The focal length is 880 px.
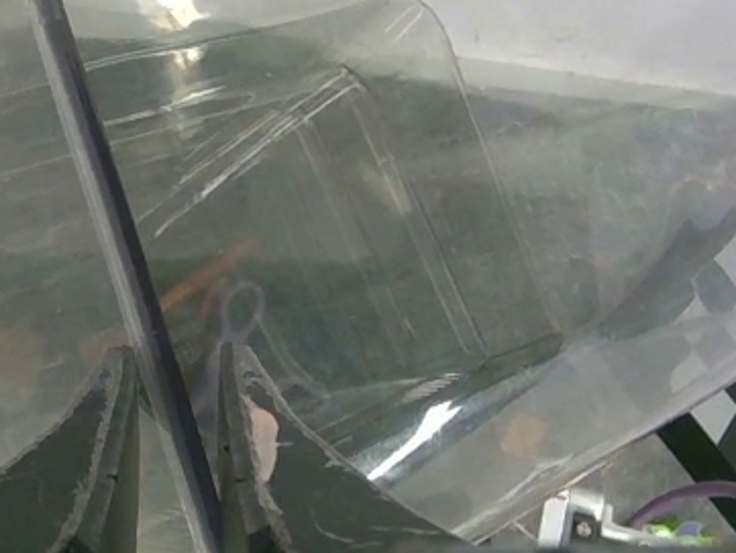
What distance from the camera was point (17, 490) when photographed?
0.268ft

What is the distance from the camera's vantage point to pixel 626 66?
27.1 cm

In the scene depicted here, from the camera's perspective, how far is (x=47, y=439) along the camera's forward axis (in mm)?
95

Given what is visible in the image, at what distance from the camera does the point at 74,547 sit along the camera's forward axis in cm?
6.6

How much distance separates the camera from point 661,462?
0.65 metres

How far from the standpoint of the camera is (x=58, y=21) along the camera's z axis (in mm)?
129

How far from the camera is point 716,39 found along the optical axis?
10.77 inches

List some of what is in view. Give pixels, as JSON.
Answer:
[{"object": "clear plastic box", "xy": [455, 70]}]

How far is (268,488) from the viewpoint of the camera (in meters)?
0.09
